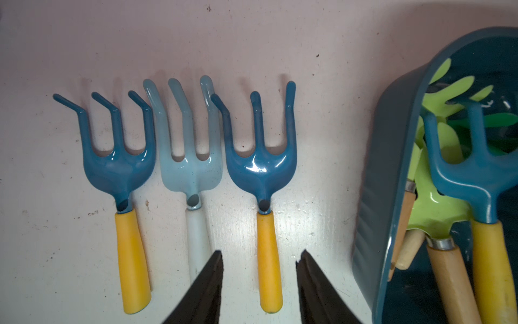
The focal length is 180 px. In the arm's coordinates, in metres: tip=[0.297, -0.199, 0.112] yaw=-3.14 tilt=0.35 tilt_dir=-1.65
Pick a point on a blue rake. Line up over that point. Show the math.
Blue rake: at (263, 168)
Spot straight below the gripper: (257, 202)
Gap right in the picture: about 0.007 m
Gap up in the picture: about 0.032 m
Picture right, in the arm's axes = (cos(yaw), sin(yaw)) = (cos(-3.14), sin(-3.14)) = (-1.000, -0.002)
Picture up, in the arm's axes = (-sin(yaw), cos(yaw)) = (0.002, -1.000)
Move = gap right * picture right + gap up * picture up = 0.007 * (-1.000, -0.002) + 0.032 * (0.002, -1.000) = (-0.007, -0.032) m
Goal = tip + move = (0.297, -0.199) + (-0.007, -0.032) = (0.290, -0.231) m
Distance to move = sqrt((-0.007)^2 + (-0.032)^2) = 0.033 m
Lined up before moving (within 0.02 m)? 0.033 >= 0.02, so no
